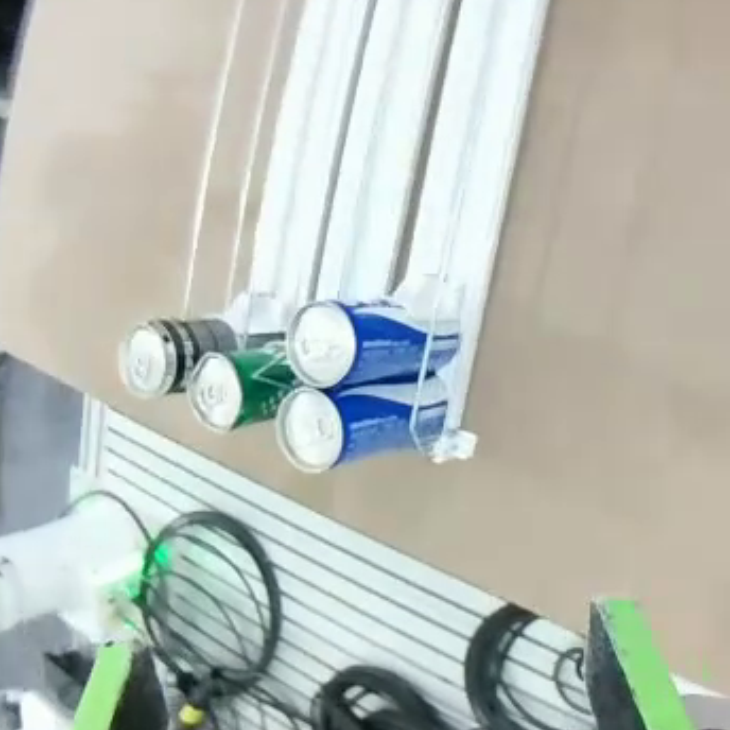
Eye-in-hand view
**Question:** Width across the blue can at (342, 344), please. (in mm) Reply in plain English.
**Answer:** To fit around the blue can at (342, 344), the fingers should spread 48 mm.

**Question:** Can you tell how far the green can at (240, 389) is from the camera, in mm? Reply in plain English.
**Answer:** Along the camera's viewing axis, the green can at (240, 389) is 487 mm out.

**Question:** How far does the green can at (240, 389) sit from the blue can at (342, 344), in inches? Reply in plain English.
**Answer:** The actual distance between the blue can at (342, 344) and the green can at (240, 389) is close to 3.5 in.

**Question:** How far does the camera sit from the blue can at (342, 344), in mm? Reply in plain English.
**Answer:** Relative to the camera, the blue can at (342, 344) sits at a depth of 442 mm.

